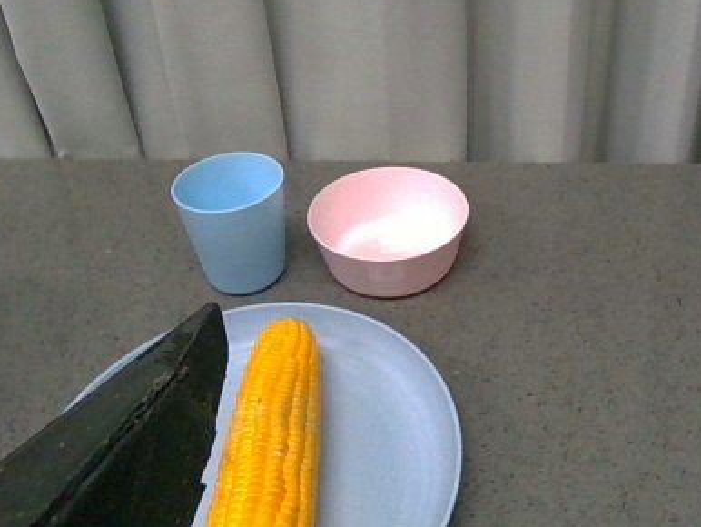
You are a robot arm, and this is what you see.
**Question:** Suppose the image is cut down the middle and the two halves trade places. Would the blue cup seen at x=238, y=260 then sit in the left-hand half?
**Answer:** no

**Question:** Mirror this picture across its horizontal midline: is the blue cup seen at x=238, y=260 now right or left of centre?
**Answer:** left

